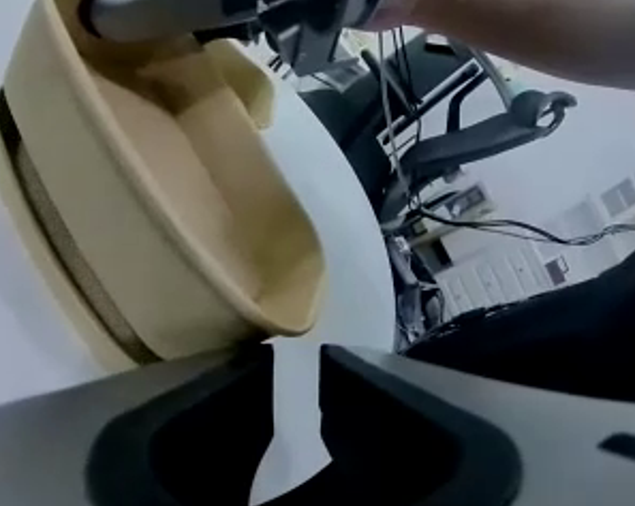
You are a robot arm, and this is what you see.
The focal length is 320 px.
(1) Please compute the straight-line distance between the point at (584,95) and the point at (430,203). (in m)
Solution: 1.47
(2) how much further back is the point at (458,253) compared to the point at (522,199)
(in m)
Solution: 0.38
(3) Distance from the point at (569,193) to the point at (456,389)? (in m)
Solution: 2.65
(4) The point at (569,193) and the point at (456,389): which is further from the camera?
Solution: point at (569,193)
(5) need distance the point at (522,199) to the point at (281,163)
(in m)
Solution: 2.46
